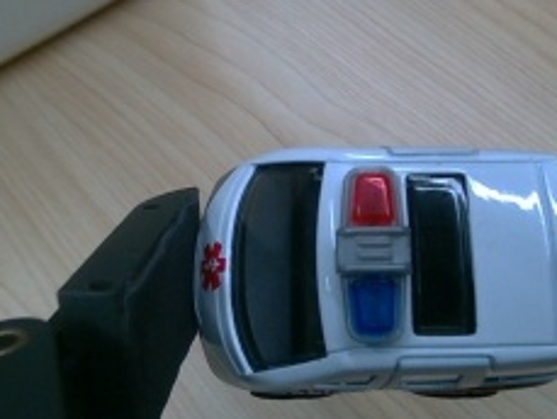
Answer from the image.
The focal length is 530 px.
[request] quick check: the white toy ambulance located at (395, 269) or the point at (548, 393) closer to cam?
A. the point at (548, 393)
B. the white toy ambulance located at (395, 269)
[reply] B
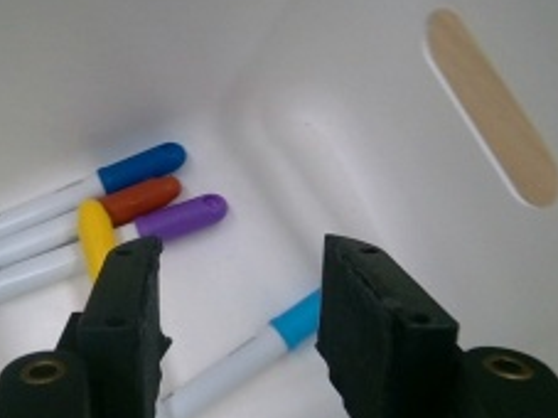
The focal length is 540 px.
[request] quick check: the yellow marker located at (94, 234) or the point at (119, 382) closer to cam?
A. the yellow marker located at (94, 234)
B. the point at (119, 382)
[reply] B
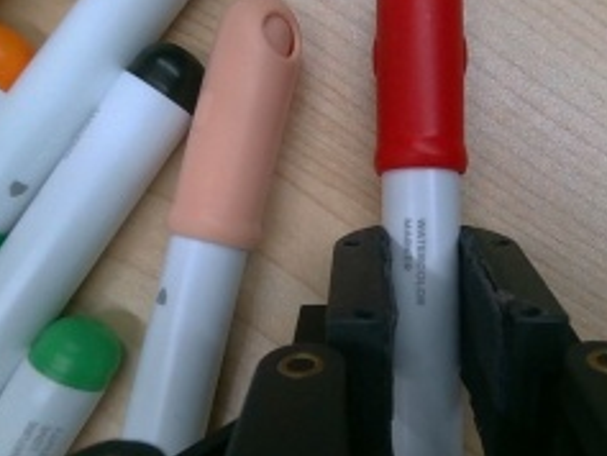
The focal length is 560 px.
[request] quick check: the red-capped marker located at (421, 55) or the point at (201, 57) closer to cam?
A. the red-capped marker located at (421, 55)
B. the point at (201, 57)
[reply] A
